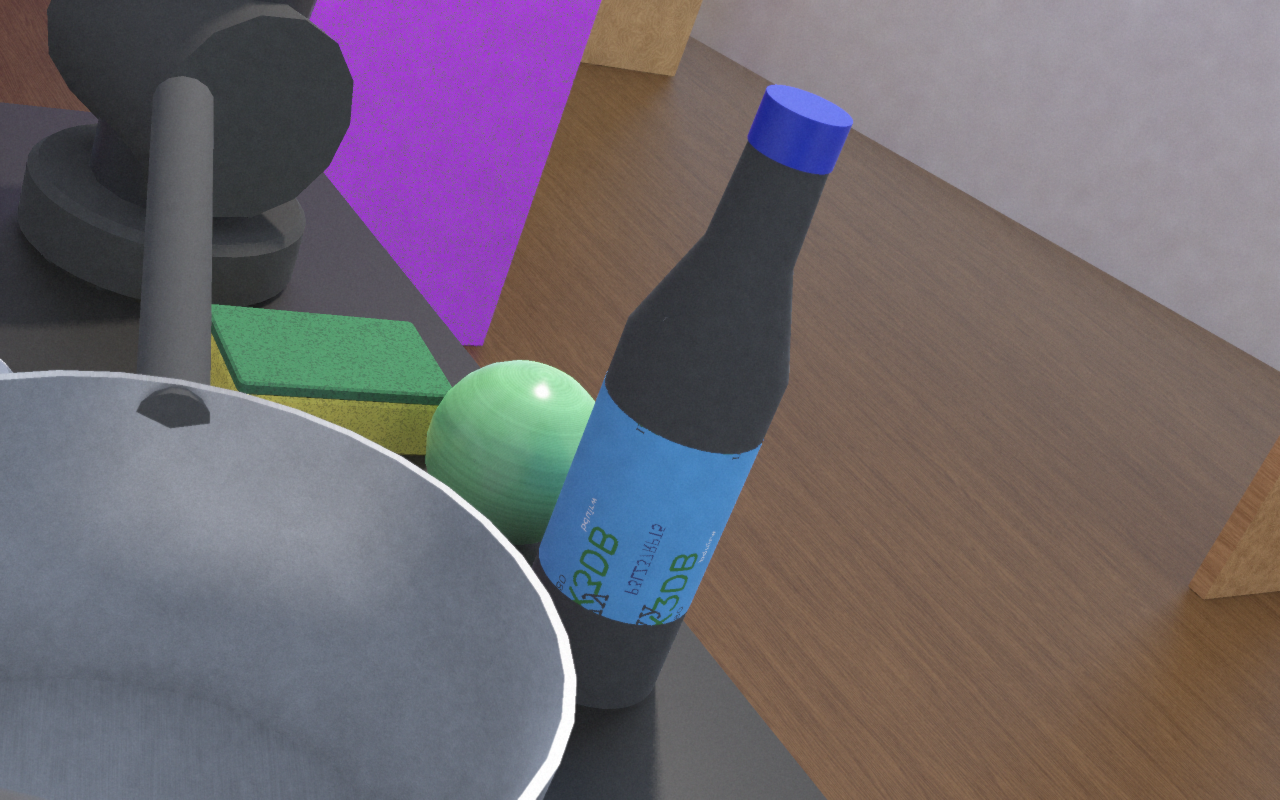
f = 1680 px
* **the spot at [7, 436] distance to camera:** 472 mm
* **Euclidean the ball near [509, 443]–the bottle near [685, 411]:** 108 mm
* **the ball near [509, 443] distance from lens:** 644 mm
